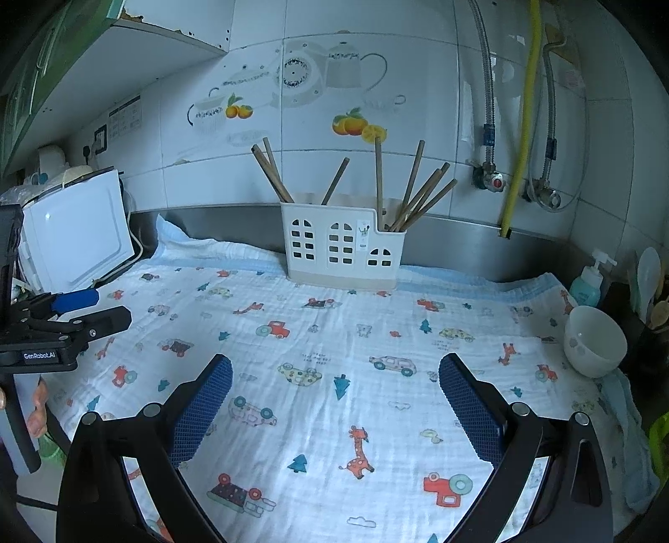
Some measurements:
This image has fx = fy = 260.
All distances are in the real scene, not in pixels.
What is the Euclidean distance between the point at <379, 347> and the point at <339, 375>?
6.8 cm.
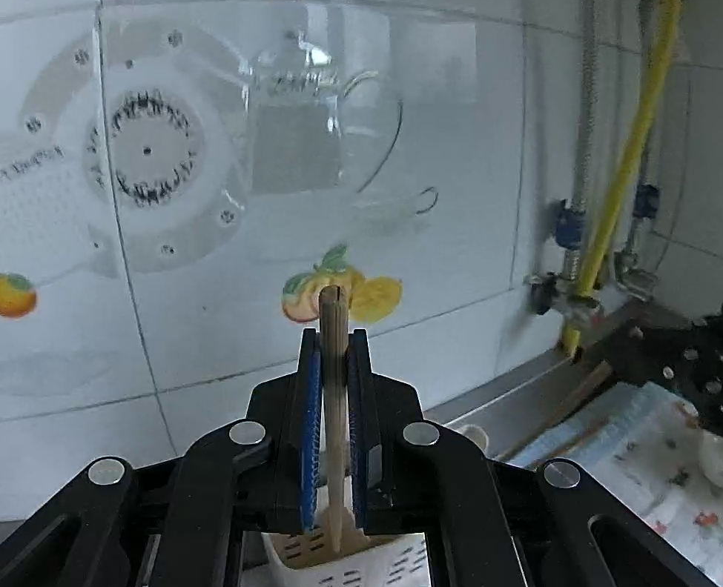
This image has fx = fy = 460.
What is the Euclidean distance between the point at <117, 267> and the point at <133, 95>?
10.2 cm.
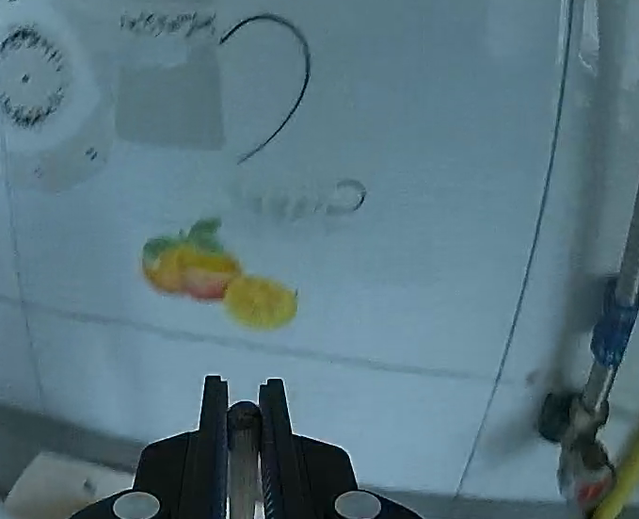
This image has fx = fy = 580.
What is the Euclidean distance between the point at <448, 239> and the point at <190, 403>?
21.0 cm.
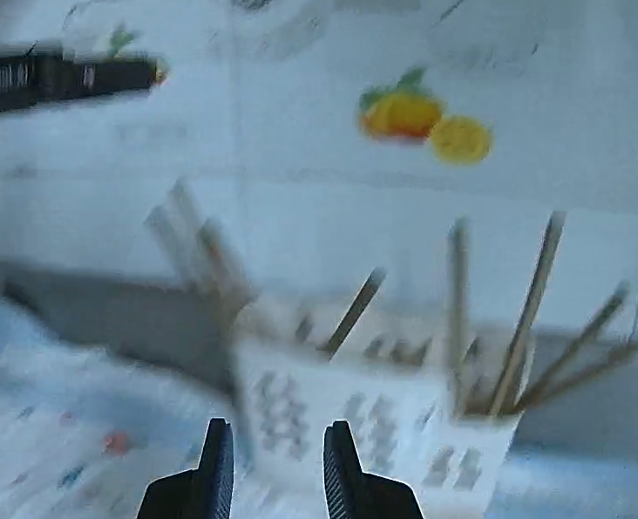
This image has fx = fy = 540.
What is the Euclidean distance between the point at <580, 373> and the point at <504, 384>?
10.7 cm.
